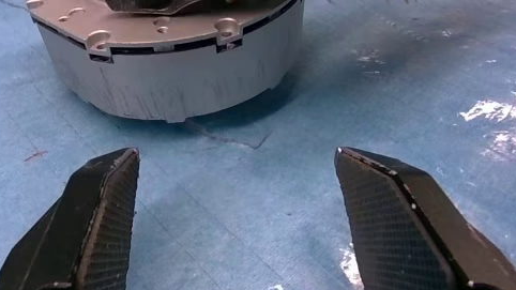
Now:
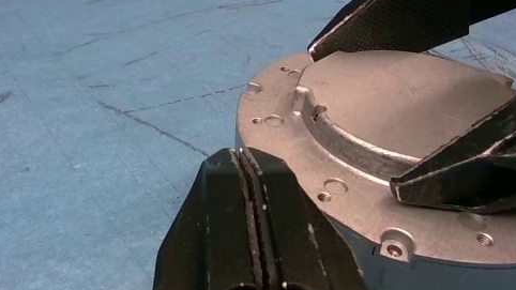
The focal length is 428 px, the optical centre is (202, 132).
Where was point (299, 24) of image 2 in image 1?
out of view
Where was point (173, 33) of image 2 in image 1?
out of view
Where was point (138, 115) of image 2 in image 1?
[12, 1]
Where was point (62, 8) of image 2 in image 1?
out of view
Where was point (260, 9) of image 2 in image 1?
out of view
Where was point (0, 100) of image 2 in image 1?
out of view
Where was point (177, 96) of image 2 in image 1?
out of view
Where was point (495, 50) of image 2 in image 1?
out of view
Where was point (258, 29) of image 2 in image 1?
out of view
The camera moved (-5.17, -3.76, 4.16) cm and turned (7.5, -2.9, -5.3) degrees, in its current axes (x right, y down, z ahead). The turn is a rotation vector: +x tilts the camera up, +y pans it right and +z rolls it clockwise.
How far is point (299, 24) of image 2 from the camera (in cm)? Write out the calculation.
Same point in image 1: out of view, so can't triangulate
Estimated depth: about 26.1 cm
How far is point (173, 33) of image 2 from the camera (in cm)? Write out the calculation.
Same point in image 1: out of view, so can't triangulate
Estimated depth: about 24.5 cm
